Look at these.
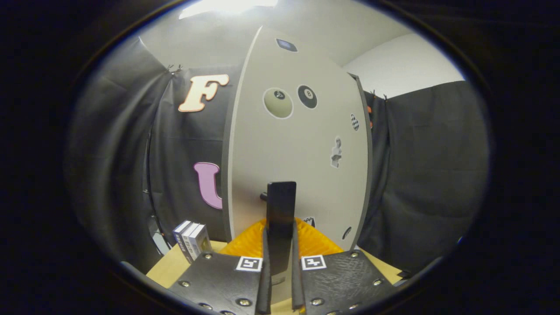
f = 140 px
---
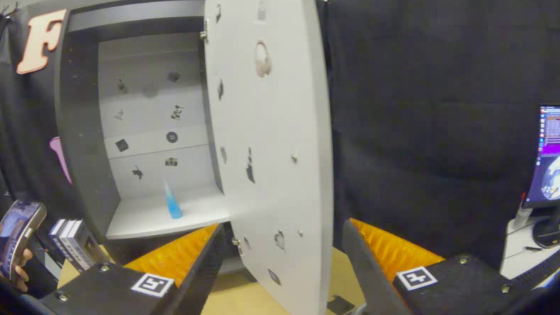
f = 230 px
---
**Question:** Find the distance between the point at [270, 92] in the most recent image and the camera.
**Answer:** Around 23.0 centimeters

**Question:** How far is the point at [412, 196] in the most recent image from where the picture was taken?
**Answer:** Around 104.7 centimeters

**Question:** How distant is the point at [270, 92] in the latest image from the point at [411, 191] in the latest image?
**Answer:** Around 110.3 centimeters

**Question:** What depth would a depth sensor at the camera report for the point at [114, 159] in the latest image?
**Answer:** Around 61.8 centimeters

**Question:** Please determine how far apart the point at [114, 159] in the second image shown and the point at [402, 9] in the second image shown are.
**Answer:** Around 141.3 centimeters

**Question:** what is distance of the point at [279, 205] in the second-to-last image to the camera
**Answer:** Around 13.1 centimeters

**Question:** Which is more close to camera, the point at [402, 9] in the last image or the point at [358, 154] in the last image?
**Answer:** The point at [402, 9] in the last image

